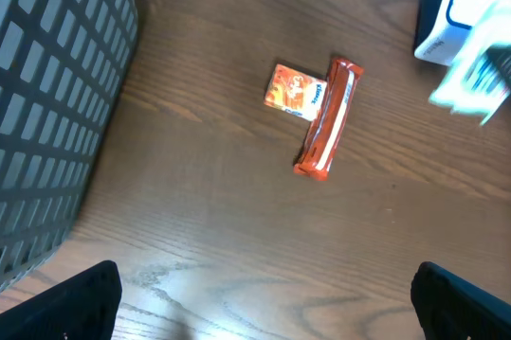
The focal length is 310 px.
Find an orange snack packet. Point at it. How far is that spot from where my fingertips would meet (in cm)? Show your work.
Where the fingertips would meet: pixel (261, 278), depth ≈ 9.5 cm
Orange snack packet: pixel (312, 166), depth ≈ 41.9 cm
Ahead = object depth − fingertip depth = 41.9 − 9.5 = 32.4 cm
Right of the fingertips ≈ 6.6 cm
Down from the fingertips ≈ -3.9 cm
Distance = √(ahead² + right² + down²) = √(32.4² + 6.6² + (-3.9)²) = 33.3 cm
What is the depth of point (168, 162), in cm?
41.7
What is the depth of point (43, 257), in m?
0.31
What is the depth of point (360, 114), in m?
0.46
